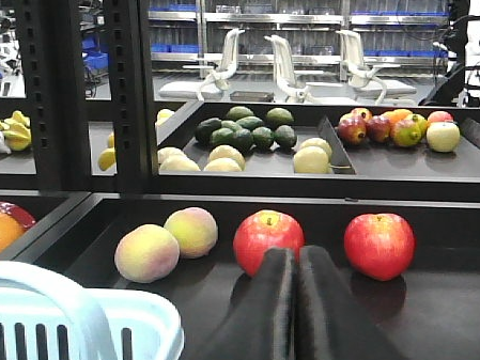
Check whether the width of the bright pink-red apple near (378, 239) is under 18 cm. yep
